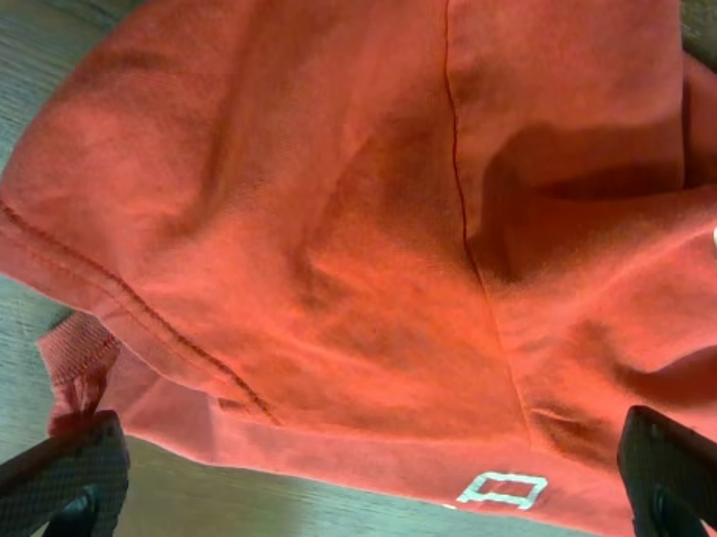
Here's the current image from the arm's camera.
Prompt: how much do we shift the wrist sideways to center the fingers on the T-shirt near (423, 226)
(Unit: m) Return JSON. Positive means right.
Response: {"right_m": 0.015}

Prompt: Find the distance between the T-shirt and the camera. (Unit: m) Return JSON.
Response: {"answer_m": 0.155}

